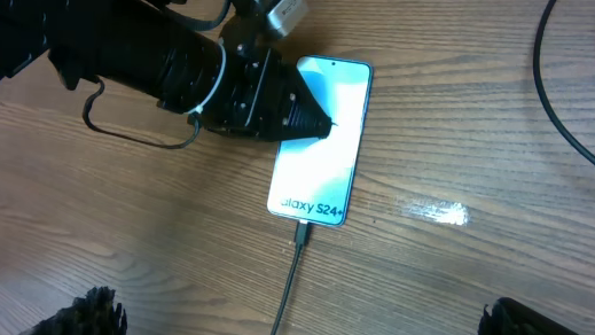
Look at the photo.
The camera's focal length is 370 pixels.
Please tell me the depth of the spot at (124, 203) as seen from the camera. Measure in inches. No need to be exact. Reply in plain English. Answer: The depth is 19 inches.
Please tell me the depth of the spot at (399, 88) as seen from the camera. Measure in inches. No need to be exact. Reply in plain English. Answer: The depth is 14 inches.
Please tell me the depth of the spot at (474, 21) as seen from the camera. Measure in inches. No need to be exact. Reply in plain English. Answer: The depth is 13 inches.
Please tell me the depth of the spot at (107, 53) as seen from the camera. Measure in inches. No need to be exact. Reply in plain English. Answer: The depth is 9 inches.
Please tell me the depth of the spot at (250, 111) as seen from the camera. Measure in inches. No need to be exact. Reply in plain English. Answer: The depth is 11 inches.
Please tell me the depth of the spot at (408, 24) as seen from the camera. Measure in inches. No need to be exact. Reply in plain English. Answer: The depth is 14 inches.
Give the depth of the spot at (529, 279) relative to the camera. Measure in inches. No need to be exact. Reply in plain English. Answer: 11 inches or so.
